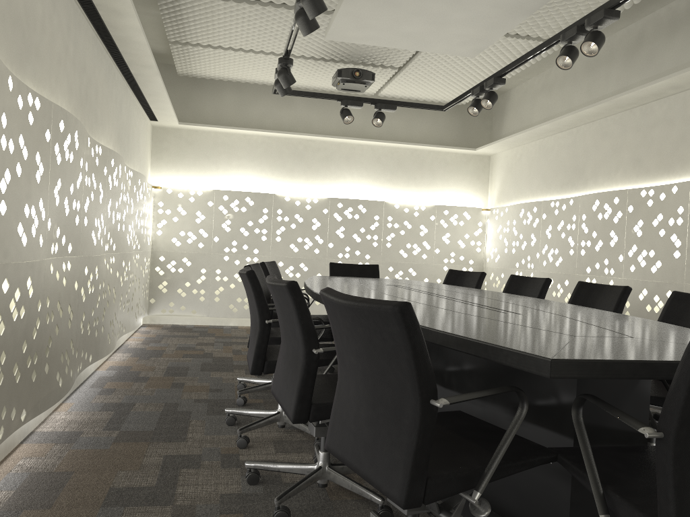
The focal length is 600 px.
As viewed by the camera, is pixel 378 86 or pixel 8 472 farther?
pixel 378 86

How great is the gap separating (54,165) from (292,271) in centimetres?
383

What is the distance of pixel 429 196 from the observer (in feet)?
22.0

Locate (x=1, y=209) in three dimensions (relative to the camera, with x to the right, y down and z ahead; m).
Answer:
(-1.22, -0.18, 2.13)

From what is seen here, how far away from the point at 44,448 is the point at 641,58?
450cm

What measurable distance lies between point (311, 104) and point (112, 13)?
3.44 metres

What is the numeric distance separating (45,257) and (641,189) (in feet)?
12.5

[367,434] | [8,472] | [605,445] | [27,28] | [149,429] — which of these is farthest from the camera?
[149,429]

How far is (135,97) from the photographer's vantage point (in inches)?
193

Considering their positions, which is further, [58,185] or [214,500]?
[58,185]

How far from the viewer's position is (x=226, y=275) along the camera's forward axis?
6139mm

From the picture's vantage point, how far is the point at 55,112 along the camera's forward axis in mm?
2503

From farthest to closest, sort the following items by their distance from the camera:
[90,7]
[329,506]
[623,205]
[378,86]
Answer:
[378,86] → [623,205] → [90,7] → [329,506]

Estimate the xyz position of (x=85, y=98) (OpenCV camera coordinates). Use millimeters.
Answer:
(-1418, -873, 3261)

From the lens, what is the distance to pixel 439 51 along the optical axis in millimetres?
3799

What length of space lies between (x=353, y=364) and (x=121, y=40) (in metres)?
2.86

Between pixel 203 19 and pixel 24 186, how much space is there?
266cm

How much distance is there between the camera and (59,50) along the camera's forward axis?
108 inches

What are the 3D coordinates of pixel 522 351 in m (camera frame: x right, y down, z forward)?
(0.39, 0.20, 1.31)

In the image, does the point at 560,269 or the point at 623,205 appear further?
the point at 560,269

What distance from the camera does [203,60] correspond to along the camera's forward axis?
17.6 feet

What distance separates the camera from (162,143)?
20.1 ft

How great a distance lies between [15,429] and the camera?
89.2 inches
